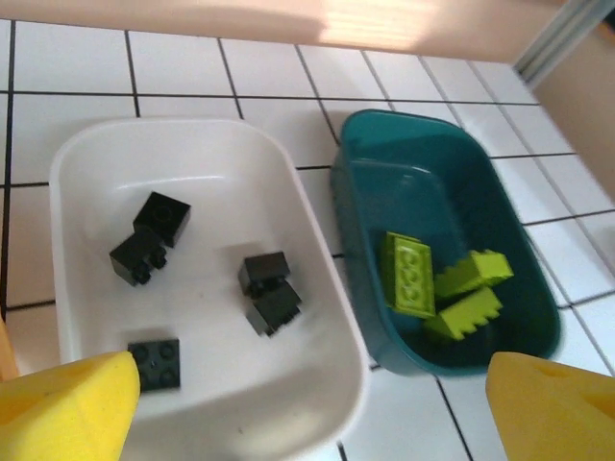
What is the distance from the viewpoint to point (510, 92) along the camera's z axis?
59.5 centimetres

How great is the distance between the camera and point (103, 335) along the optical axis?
24.9cm

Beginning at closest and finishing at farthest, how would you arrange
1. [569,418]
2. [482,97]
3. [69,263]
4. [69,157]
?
[569,418] < [69,263] < [69,157] < [482,97]

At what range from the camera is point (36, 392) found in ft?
0.232

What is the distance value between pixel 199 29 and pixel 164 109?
138 millimetres

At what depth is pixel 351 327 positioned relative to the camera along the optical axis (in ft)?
0.796

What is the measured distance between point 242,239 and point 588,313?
1.235 ft

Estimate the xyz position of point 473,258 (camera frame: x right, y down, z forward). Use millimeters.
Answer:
(135, 21, 306)

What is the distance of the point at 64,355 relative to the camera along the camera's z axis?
188 millimetres

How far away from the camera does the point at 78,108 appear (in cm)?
34.1

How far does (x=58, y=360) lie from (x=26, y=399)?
20.8 cm

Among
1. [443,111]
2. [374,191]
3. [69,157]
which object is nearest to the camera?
[69,157]

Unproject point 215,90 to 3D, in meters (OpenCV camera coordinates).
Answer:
(-0.095, -0.151, 0.402)

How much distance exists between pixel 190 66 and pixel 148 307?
27.1 cm

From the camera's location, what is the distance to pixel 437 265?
369mm

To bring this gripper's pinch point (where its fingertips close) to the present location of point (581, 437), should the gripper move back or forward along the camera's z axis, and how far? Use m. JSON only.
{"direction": "back", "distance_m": 0.030}

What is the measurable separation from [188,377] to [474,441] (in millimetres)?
226

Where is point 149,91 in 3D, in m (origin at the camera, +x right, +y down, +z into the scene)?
(-0.155, -0.140, 0.375)

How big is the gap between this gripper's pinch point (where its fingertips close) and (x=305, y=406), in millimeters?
191

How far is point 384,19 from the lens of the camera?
20.00 inches

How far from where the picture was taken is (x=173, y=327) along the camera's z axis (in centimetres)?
27.0

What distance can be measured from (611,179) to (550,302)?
0.410m

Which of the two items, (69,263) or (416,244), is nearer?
(69,263)

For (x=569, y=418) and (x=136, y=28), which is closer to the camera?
(x=569, y=418)

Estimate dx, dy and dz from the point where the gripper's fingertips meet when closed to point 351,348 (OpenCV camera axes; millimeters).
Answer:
(28, 40, 150)

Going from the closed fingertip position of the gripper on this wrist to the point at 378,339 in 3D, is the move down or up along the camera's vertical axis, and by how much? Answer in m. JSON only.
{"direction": "down", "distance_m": 0.042}

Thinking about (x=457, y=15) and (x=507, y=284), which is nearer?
(x=507, y=284)
